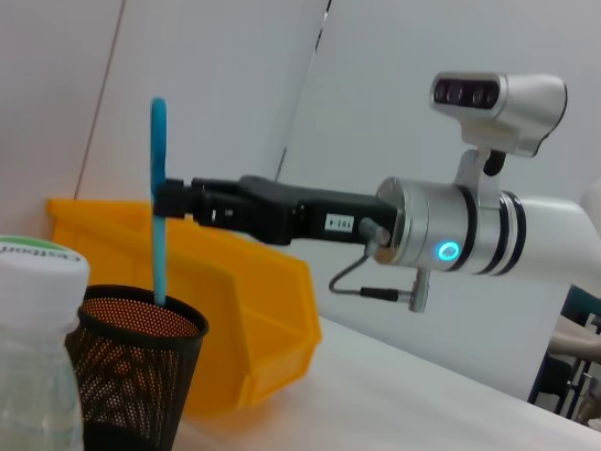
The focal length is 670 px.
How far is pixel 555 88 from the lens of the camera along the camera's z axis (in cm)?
43.0

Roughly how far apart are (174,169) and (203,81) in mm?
95

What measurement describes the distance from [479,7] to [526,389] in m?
0.47

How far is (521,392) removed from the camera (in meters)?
0.85

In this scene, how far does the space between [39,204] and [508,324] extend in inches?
22.85

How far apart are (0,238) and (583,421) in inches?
97.20

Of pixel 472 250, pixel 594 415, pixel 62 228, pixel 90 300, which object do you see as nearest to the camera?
pixel 90 300

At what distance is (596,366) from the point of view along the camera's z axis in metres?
2.40

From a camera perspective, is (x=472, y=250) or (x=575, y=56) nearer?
(x=472, y=250)

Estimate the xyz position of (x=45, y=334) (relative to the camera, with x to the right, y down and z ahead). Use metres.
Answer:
(-0.071, 0.031, 0.186)

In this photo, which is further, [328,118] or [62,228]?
[328,118]

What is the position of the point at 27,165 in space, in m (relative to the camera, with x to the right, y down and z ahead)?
(-0.206, -0.045, 0.502)

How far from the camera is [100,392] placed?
14.54 inches

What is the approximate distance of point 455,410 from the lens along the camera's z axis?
2.322 feet

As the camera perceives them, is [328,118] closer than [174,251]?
No

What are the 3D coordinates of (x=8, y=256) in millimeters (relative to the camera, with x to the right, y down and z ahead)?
(-79, 8, 179)

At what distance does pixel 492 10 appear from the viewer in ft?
2.72

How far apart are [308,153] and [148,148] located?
1.060 feet

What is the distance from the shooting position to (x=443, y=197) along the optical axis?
0.47 meters

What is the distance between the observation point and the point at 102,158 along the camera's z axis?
22.76 inches

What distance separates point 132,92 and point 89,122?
5.5 cm

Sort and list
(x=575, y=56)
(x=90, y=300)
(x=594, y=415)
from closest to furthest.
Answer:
1. (x=90, y=300)
2. (x=575, y=56)
3. (x=594, y=415)

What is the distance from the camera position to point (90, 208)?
57.1 cm
